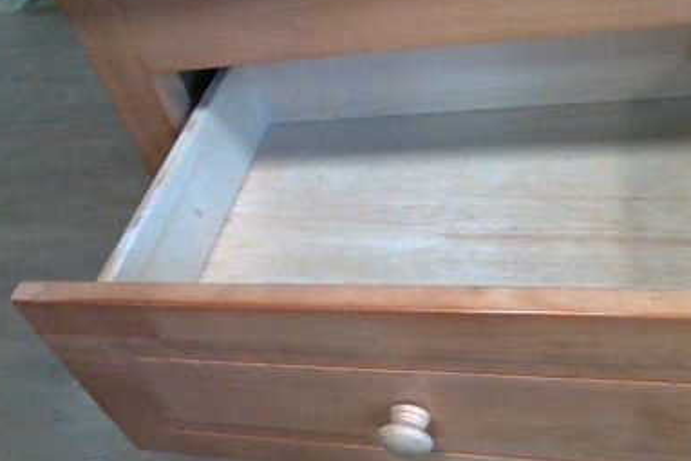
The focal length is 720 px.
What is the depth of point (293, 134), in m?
0.554
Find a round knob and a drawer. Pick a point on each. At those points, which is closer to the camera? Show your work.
Round knob: pixel (407, 438), depth ≈ 32.1 cm
Drawer: pixel (556, 246), depth ≈ 42.3 cm
Depths: 32.1 < 42.3
Answer: round knob
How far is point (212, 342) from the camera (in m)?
0.329
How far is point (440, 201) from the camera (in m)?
0.471
